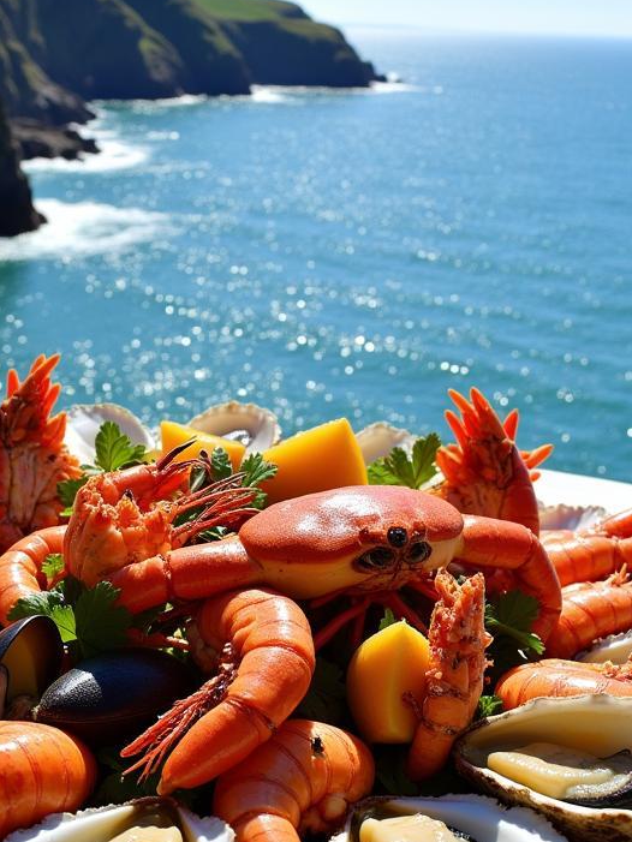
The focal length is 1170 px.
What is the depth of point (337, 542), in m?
0.539
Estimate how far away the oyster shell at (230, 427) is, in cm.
80.7
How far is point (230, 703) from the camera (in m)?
0.451
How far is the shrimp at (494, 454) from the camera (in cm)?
63.0
